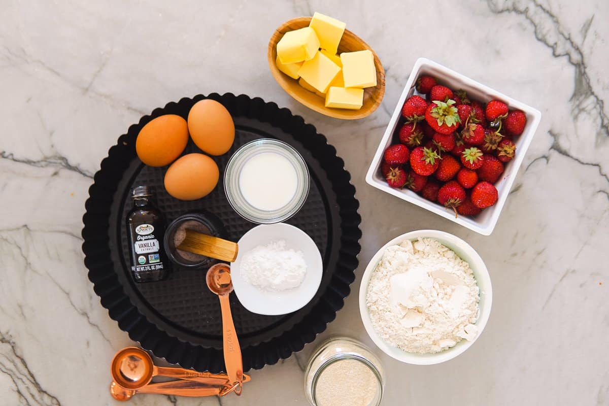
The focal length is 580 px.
Taking depth into account, what's the distance between the black fluted tart pan located at 187,293 and the white square bowl located at 475,94 (centimetres)? Answer: 35.5 cm
Let me know whether the black fluted tart pan located at 187,293 exceeds 19 cm in width. Answer yes or no. Answer: Yes
Please work out how wide the white bowl of flour located at 425,297 is. [centimetres] Answer: 13.8 cm
